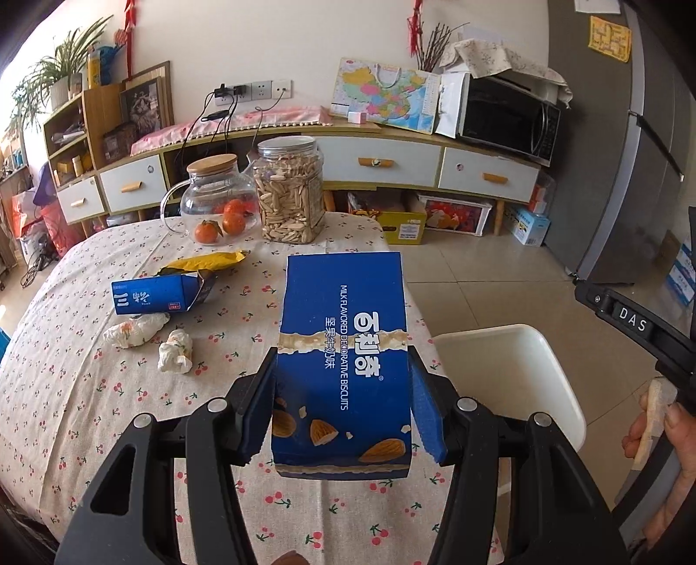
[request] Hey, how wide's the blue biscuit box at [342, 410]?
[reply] 5.0 cm.
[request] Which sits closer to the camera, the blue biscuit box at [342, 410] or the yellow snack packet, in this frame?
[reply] The blue biscuit box.
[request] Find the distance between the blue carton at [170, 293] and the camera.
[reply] 24.2 cm.
